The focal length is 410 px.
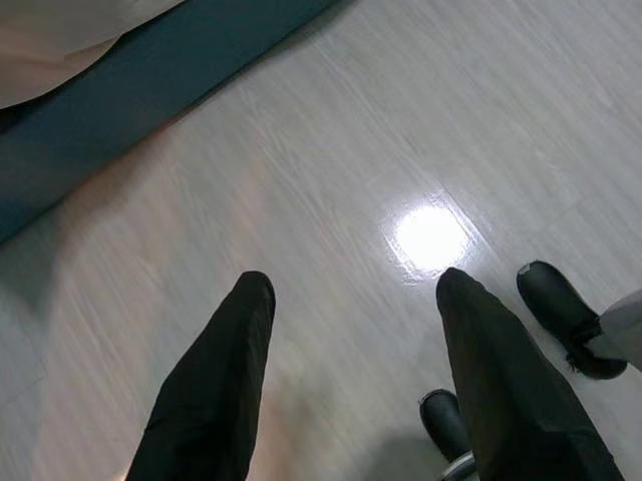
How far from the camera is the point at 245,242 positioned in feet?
2.194

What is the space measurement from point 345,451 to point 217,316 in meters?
0.590

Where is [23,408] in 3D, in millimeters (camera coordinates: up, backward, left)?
(-285, -685, 502)

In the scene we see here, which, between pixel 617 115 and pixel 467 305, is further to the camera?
pixel 617 115

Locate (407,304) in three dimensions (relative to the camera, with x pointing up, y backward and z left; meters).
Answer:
(-0.098, -0.615, -0.128)

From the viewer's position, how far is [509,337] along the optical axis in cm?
7.2

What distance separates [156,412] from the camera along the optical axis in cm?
6.2

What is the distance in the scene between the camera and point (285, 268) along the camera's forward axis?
0.652m

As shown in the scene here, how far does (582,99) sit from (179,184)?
0.674 metres

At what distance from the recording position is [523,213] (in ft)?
2.031

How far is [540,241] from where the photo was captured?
2.006 ft

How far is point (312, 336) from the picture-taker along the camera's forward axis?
62.8 cm

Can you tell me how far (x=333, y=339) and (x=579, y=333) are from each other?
0.349m

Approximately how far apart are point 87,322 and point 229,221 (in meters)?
0.298

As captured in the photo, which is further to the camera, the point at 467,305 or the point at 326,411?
the point at 326,411

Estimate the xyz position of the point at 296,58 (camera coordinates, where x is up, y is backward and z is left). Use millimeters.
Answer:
(312, -704, 45)

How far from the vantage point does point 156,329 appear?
2.200 feet

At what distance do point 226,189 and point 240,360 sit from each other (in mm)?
645

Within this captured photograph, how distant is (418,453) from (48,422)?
0.593 m

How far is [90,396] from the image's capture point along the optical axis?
67.0cm

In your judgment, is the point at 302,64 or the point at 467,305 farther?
the point at 302,64
